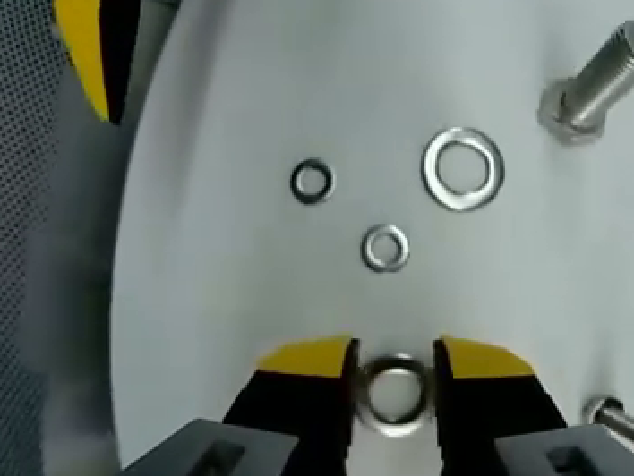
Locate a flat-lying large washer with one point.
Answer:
(394, 394)

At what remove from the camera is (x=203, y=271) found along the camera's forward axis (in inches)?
6.38

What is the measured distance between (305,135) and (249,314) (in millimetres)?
79

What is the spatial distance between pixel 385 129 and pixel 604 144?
0.342ft

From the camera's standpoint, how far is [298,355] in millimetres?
100

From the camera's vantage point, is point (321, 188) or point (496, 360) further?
point (321, 188)

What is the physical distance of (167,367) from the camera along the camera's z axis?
16.2cm

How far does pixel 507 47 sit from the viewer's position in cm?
14.6

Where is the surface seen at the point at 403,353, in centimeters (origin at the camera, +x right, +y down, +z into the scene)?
(3.3, 4.6, 14.3)

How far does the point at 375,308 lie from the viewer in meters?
0.147

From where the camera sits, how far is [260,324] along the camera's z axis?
6.10 inches

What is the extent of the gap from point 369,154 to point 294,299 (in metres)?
0.067

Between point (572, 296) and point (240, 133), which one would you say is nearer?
point (572, 296)

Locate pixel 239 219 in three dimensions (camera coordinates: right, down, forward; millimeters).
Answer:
(-33, -7, 161)

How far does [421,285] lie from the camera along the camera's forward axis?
14.5cm

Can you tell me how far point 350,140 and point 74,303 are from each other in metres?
0.178

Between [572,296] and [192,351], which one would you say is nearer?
[572,296]

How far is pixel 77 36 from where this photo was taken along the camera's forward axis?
81 mm
